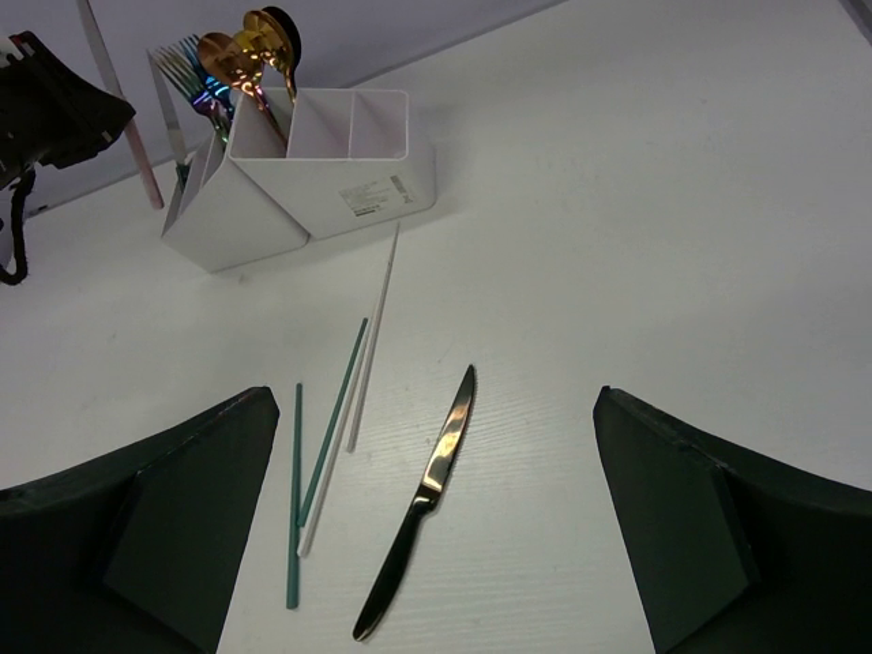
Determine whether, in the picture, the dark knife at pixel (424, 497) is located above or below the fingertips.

Below.

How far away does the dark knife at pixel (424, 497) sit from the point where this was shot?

40.1 cm.

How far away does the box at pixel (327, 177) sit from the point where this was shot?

48.9 cm.

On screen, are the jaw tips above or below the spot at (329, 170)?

Below.

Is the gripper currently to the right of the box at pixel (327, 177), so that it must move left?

Yes.

